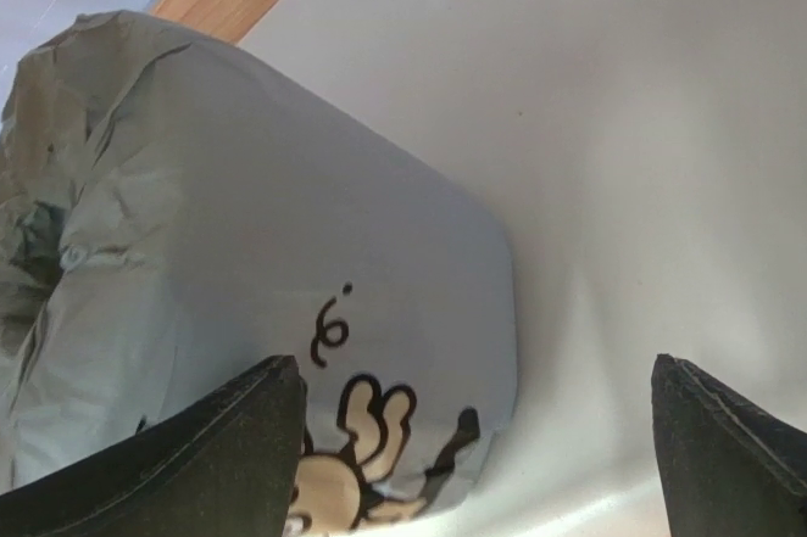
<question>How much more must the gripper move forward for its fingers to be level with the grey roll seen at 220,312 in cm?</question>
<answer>0.6</answer>
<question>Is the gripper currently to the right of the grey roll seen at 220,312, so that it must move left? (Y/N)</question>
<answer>Y.</answer>
